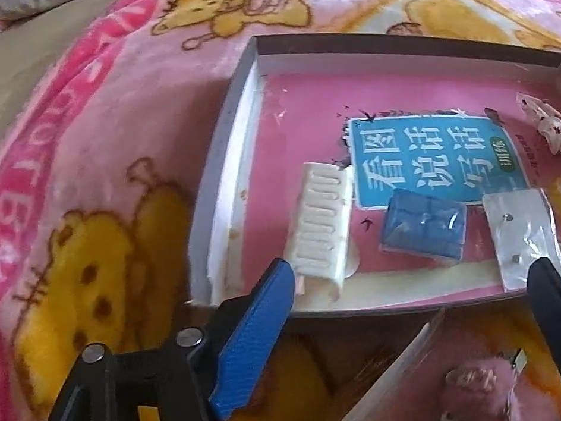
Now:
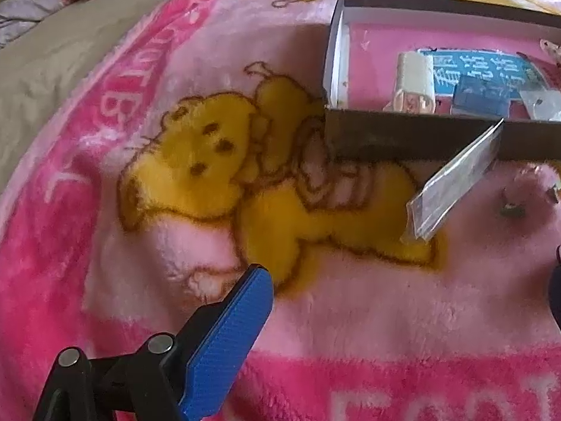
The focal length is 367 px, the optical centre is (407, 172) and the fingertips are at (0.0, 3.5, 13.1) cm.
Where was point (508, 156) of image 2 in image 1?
[455, 322]
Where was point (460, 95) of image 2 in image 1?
[391, 232]
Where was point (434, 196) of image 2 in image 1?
out of view
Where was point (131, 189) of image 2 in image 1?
[22, 369]
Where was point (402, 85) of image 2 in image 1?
[295, 252]
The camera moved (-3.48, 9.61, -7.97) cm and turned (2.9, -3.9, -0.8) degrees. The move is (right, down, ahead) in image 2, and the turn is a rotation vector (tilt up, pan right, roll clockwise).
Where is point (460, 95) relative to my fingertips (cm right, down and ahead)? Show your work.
In image 1: (391, 232)
Lens distortion: small
With the camera's turn undone = (391, 232) rotated by (-2.9, 3.9, 0.8) degrees = (415, 251)
Shift in y = 251 − 95 = 156 px
Pixels from centre = 251 − 172 = 79 px
Depth = (focal length × move down − pixels from centre × move ahead) ÷ shift = (367 × 9.61 − 79 × (-7.97)) ÷ 156 = (3526.87 − (-629.63)) ÷ 156 = 4156.5 ÷ 156 = 26.6 cm
Right of the camera = (x − centre x) × depth ÷ focal length = (460 − 407) × 26.6 ÷ 367 = 3.8 cm
Down from the camera = (y − centre y) × depth ÷ focal length = (95 − 172) × 26.6 ÷ 367 = -5.6 cm
From the fingertips = (right, down, depth) − fingertips = (3.8, -5.6, 26.6) − (0.0, 3.5, 13.1) = (3.8, -9.1, 13.5) cm
Would closing now pinch that exact spot? no
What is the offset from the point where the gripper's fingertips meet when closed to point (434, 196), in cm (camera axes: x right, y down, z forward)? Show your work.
In image 1: out of view, so can't triangulate
Estimated depth ≈ 18.6 cm
Right of the camera = (x − centre x) × depth ÷ focal length = (434 − 407) × 18.6 ÷ 367 = 1.4 cm
Down from the camera = (y − centre y) × depth ÷ focal length = (196 − 172) × 18.6 ÷ 367 = 1.2 cm
From the fingertips = (right, down, depth) − fingertips = (1.4, 1.2, 18.6) − (0.0, 3.5, 13.1) = (1.4, -2.3, 5.5) cm
Would closing now pinch that exact spot? no
